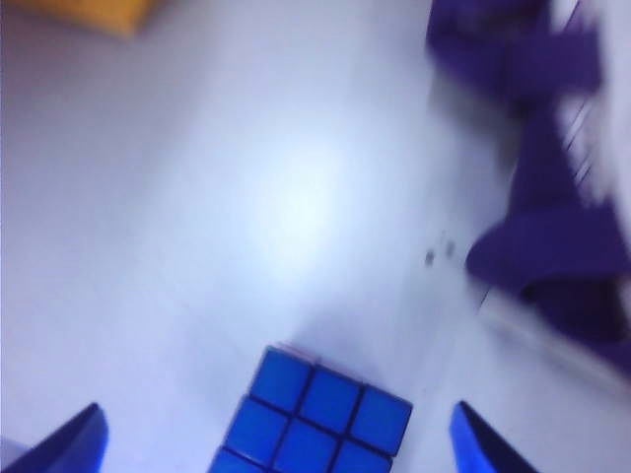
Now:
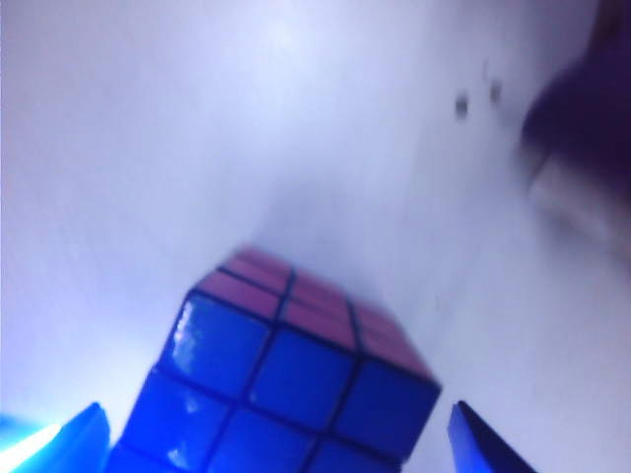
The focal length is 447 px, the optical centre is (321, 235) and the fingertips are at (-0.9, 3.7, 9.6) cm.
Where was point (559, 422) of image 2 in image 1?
out of view
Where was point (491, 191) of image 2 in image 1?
[453, 311]
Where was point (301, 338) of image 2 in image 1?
[329, 374]
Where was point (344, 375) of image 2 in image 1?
[353, 398]
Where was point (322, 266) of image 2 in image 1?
[342, 356]
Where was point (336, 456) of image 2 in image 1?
[352, 451]
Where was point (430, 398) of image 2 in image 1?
[406, 413]
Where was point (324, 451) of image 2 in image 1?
[345, 448]
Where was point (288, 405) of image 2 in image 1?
[322, 417]
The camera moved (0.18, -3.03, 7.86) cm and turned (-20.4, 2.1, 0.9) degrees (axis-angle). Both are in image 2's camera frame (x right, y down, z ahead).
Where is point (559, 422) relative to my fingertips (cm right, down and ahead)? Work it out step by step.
In image 1: out of view, so can't triangulate
Estimated depth ≈ 15.3 cm
Right of the camera = (x - centre x) * depth / focal length = (559 - 321) * 15.3 / 447 = 8.1 cm
Down from the camera = (y - centre y) * depth / focal length = (422 - 235) * 15.3 / 447 = 6.4 cm
From the fingertips = (right, down, depth) - fingertips = (8.1, 6.4, 15.3) - (-0.9, 3.7, 9.6) = (9.0, 2.7, 5.7) cm
Between the fingers? no
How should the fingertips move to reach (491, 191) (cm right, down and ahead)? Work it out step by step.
In image 1: (453, 311)
Lens distortion: small
Without the rotation = (453, 311) rotated by (20.4, -2.1, -0.9) degrees = (436, 148)
Disparity in x = 436 - 491 = -55 px
Pixels from centre = 436 - 321 = 115 px
Depth = (focal length * move right - pixels from centre * move ahead) / disparity = (447 * 0.18 - 115 * 7.86) / (-55) = (80.46 - 903.9) / (-55) = -823.44 / (-55) = 15.0 cm
Right of the camera = (x - centre x) * depth / focal length = (491 - 321) * 15.0 / 447 = 5.7 cm
Down from the camera = (y - centre y) * depth / focal length = (191 - 235) * 15.0 / 447 = -1.5 cm
From the fingertips = (right, down, depth) - fingertips = (5.7, -1.5, 15.0) - (-0.9, 3.7, 9.6) = (6.6, -5.2, 5.4) cm
Between the fingers? no
